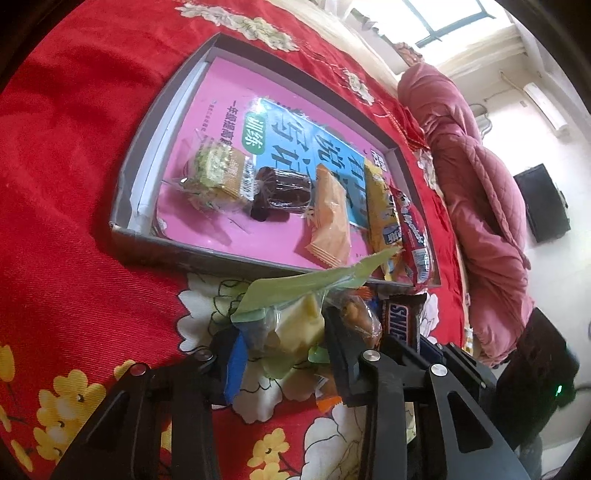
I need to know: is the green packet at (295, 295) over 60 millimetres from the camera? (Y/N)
Y
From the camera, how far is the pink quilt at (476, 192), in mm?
542 millimetres
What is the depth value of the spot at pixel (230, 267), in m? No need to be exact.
0.09 metres
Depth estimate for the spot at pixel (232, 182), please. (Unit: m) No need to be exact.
0.10 metres
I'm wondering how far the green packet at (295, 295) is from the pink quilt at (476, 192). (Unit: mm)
780 millimetres
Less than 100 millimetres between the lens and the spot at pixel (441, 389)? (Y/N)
Y
